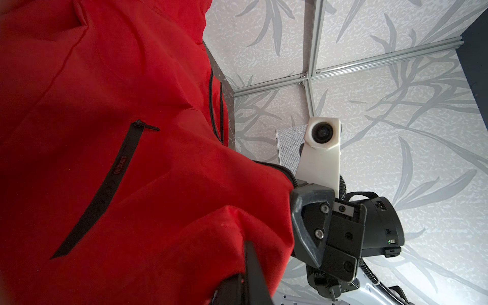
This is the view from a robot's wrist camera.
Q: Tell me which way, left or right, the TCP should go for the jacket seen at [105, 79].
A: Left
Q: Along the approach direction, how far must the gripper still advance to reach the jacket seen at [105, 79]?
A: 16 centimeters
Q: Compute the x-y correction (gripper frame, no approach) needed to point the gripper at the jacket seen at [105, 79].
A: 16 centimeters to the left, 7 centimeters up
